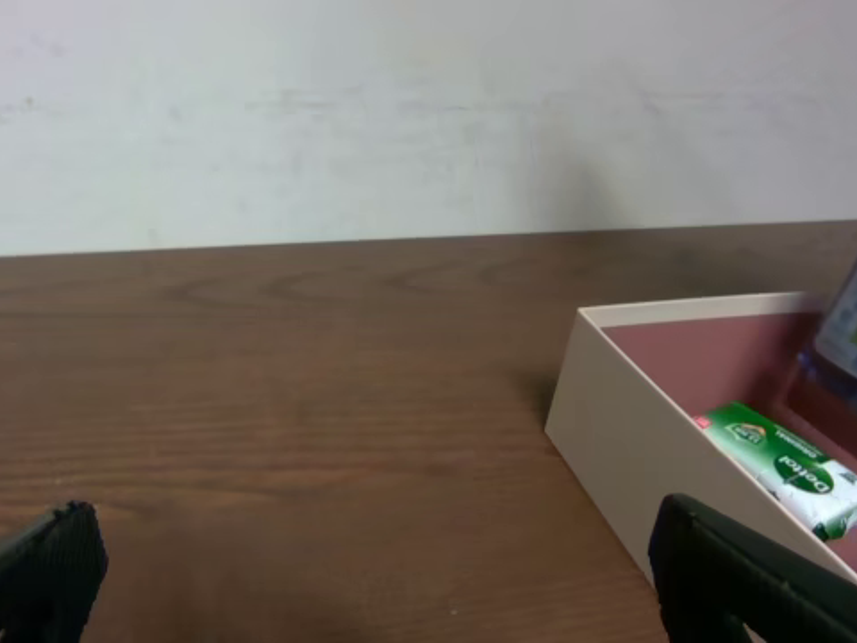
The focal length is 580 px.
Along the approach axis only, how far from the fingertips to the green soap packet at (825, 493) (centimetres)? Digits only.

14.8

does the gripper need to shift left to line up with the green soap packet at (825, 493)
Answer yes or no.

no

